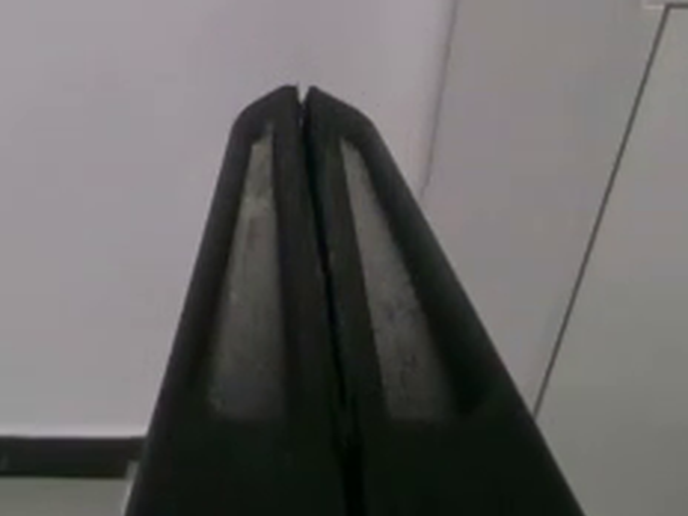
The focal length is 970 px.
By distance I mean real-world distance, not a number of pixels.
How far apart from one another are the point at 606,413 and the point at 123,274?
0.378 metres

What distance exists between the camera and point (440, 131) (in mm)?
625

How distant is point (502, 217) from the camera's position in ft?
1.623

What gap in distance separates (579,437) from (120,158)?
337 millimetres

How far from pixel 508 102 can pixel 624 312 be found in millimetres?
120

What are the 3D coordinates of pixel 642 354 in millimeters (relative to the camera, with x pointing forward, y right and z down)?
(439, 126, 40)

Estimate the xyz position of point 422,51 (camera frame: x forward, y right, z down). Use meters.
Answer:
(0.600, 0.047, -0.128)

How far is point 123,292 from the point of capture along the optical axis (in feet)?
2.376

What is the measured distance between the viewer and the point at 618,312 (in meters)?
0.415

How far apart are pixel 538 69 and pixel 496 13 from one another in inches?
2.82

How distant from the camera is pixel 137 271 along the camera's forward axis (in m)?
0.710

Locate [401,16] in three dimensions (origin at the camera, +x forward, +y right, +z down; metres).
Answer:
(0.580, 0.033, -0.146)

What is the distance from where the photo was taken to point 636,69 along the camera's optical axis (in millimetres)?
328

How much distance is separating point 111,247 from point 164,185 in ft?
0.236

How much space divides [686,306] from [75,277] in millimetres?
447

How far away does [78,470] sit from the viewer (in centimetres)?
86.2

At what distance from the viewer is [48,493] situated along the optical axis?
863 mm

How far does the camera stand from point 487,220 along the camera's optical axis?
1.706 feet
